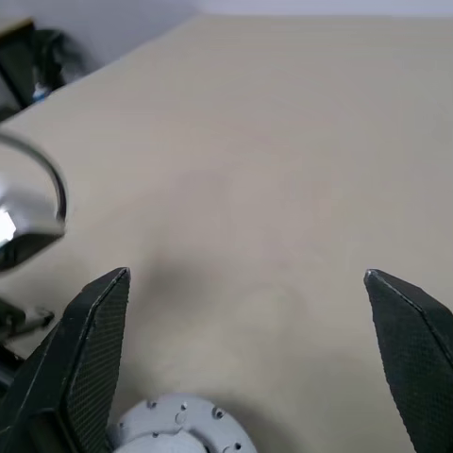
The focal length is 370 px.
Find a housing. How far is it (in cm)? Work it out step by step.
Pixel: (177, 429)
Endpoints: (118, 423), (239, 423)
Size in pixels = 239 − 118 = 121 px
Actual size ≈ 5.5 cm
Depth = focal length × actual size ÷ size in pixels = 370 × 5.5 ÷ 121 = 16.8 cm
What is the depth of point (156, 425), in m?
0.165
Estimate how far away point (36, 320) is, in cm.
18.9
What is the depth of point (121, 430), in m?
0.167
